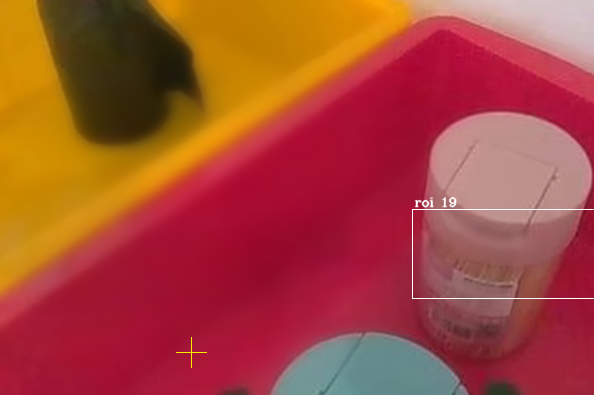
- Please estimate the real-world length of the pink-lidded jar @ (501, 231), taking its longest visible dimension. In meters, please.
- around 0.086 meters
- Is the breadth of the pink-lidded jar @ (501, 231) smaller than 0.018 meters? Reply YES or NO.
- NO.
